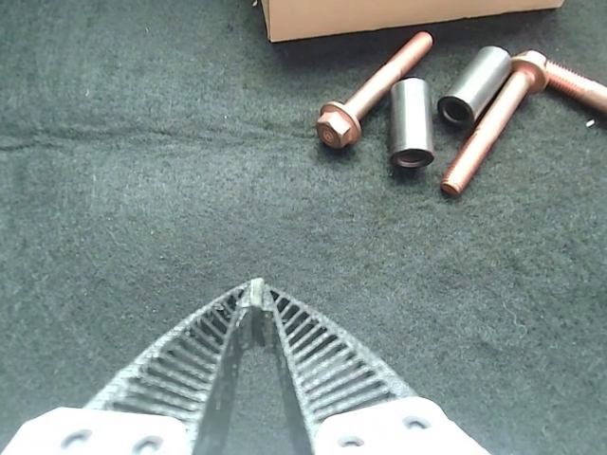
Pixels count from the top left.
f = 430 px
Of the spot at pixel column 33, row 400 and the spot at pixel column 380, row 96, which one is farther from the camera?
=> The spot at pixel column 380, row 96
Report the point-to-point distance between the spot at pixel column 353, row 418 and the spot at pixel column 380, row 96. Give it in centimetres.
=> Approximately 13.7 centimeters
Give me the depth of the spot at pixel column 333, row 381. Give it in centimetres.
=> Approximately 9.0 centimeters
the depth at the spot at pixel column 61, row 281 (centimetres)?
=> Approximately 15.3 centimeters
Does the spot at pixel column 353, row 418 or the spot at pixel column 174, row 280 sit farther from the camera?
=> The spot at pixel column 174, row 280
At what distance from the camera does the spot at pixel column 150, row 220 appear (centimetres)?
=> Approximately 15.8 centimeters
